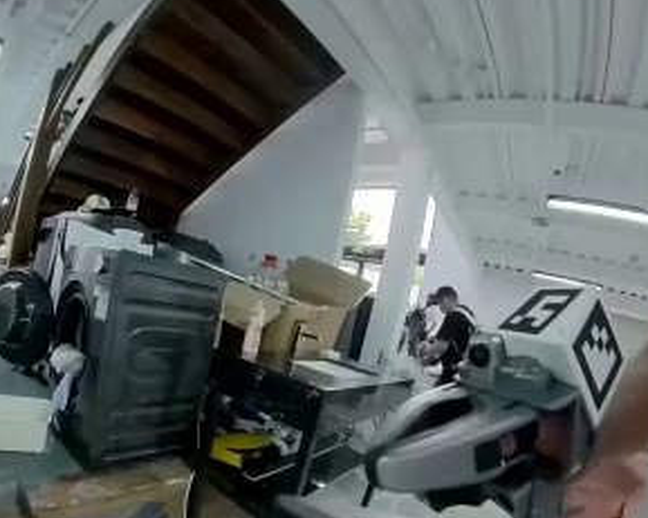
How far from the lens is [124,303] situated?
0.990m

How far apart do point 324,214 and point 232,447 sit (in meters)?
1.673

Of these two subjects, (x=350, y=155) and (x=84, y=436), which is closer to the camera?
(x=84, y=436)

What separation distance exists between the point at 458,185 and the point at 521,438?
440.4cm

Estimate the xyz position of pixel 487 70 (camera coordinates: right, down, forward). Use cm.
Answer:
(119.0, -132.1, 235.1)

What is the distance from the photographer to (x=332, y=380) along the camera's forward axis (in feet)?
3.841

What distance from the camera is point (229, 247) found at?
274.2 centimetres

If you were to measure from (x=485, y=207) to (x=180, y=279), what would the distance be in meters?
4.191

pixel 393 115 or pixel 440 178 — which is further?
pixel 440 178

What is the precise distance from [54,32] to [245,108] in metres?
1.763

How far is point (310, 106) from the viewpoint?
8.690 feet

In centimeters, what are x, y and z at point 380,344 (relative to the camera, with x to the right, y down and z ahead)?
(47.0, 67.3, 276.4)

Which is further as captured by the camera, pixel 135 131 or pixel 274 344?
pixel 135 131

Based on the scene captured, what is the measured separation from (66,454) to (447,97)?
11.288 ft

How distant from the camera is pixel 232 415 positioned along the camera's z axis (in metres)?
1.563

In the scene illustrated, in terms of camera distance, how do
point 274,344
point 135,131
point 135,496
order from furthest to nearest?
point 135,131 > point 274,344 > point 135,496

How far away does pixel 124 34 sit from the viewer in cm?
181.4

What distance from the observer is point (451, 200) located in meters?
4.354

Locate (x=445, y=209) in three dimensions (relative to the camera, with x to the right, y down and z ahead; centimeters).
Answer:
(145.2, -60.3, 425.3)

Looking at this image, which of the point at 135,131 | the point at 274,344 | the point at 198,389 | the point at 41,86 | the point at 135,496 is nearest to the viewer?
the point at 135,496

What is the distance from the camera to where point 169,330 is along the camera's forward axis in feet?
3.794

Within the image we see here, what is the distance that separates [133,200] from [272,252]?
42.23 inches

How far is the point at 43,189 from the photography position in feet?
7.002
